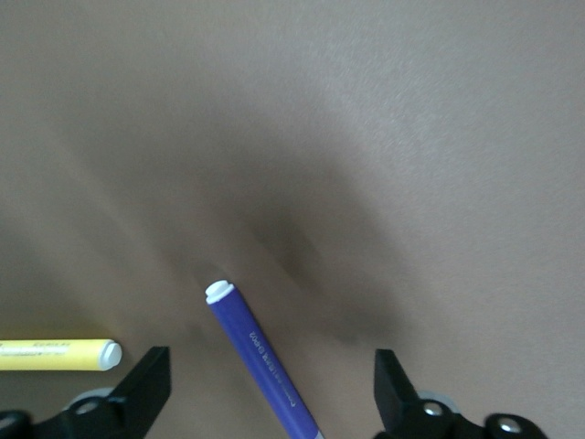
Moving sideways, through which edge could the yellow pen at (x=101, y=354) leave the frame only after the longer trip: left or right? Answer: right
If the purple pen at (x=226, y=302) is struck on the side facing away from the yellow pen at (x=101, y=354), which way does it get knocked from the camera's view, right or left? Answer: left
